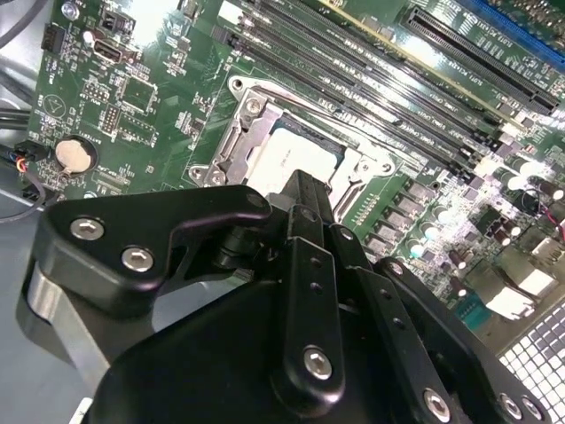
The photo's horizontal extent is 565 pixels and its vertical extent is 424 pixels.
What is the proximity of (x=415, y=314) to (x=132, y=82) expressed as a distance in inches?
6.94

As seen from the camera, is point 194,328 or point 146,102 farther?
point 146,102

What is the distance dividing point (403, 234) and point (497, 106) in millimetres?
88

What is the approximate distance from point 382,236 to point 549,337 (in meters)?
0.105

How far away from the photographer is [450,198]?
0.691 ft

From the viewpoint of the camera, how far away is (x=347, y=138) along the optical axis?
0.194 meters

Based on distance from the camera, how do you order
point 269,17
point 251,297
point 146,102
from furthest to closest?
point 146,102
point 269,17
point 251,297

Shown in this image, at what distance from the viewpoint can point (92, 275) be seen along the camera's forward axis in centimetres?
6.7

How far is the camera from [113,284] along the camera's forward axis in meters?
0.066

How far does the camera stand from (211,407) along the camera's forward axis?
57 millimetres

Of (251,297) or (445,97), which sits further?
(445,97)

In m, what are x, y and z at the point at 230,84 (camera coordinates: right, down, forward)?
(-0.028, -0.067, 0.184)

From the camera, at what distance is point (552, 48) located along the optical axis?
16.3 cm

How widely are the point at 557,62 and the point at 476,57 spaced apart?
42 mm

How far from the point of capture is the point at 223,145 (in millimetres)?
194

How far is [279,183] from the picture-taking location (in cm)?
20.0

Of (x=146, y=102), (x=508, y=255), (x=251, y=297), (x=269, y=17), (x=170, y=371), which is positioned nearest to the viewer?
(x=170, y=371)

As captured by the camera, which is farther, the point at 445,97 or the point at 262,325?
the point at 445,97

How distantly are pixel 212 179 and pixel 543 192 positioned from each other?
0.630ft

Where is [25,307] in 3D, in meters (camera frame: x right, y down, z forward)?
(-0.058, 0.021, 0.078)

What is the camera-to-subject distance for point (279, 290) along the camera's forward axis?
88 millimetres

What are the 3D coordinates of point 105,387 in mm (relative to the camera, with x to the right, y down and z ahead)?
(-27, 27, 54)

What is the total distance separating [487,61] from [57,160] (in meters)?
0.236
